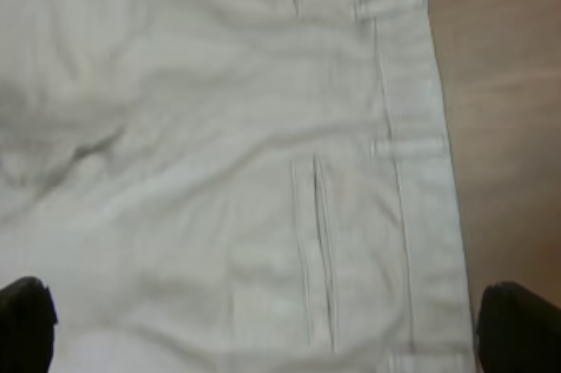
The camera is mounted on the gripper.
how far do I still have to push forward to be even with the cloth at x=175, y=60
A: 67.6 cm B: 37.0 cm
B
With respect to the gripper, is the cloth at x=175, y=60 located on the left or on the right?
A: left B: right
A
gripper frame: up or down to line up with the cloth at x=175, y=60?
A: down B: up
A
